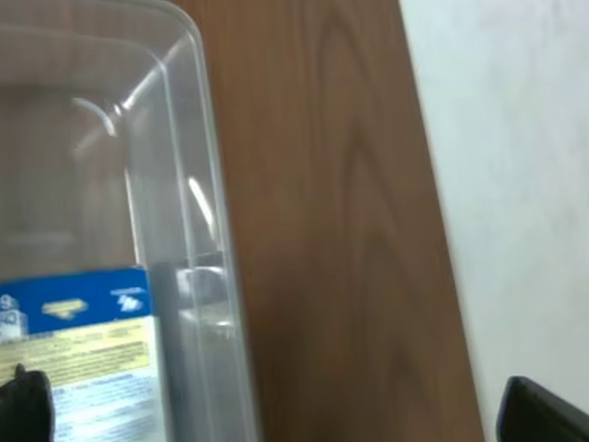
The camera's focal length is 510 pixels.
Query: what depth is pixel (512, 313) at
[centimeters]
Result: Depth: 47.0 centimeters.
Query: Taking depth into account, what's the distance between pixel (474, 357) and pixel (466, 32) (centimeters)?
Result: About 30.6 centimeters apart.
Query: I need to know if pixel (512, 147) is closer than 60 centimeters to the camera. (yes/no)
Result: yes
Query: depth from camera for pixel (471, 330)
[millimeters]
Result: Looks like 505 millimeters.
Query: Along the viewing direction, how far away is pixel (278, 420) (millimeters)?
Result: 364 millimeters or so.
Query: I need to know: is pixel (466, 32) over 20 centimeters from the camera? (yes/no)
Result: yes
